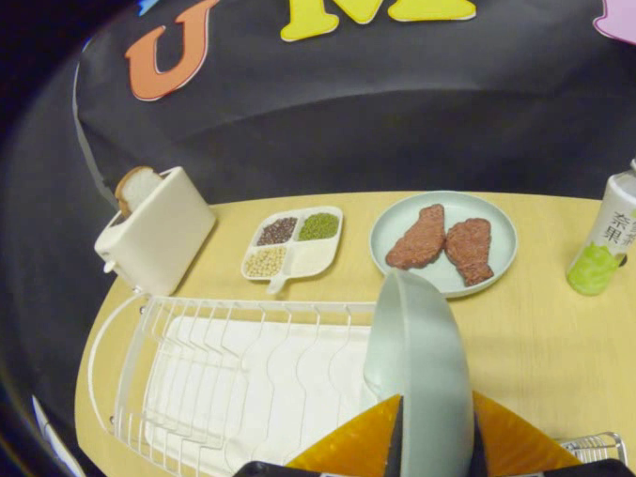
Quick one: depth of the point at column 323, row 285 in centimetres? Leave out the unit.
42.8
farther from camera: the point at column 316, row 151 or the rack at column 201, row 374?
point at column 316, row 151
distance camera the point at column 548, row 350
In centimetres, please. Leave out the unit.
24.0
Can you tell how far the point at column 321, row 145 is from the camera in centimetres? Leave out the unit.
63.0
